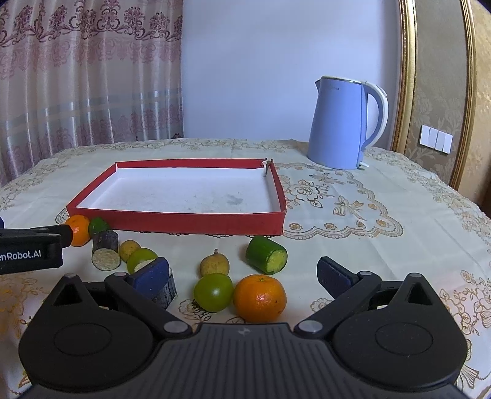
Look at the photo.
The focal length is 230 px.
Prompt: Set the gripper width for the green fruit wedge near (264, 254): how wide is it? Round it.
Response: The estimated width of the green fruit wedge near (264, 254) is 4 cm.

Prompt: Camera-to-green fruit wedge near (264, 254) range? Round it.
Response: The depth of the green fruit wedge near (264, 254) is 22 cm.

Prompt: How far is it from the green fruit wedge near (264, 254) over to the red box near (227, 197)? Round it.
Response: The green fruit wedge near (264, 254) and the red box near (227, 197) are 16 cm apart.

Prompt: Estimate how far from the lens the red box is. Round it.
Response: The red box lies at roughly 37 cm from the camera.

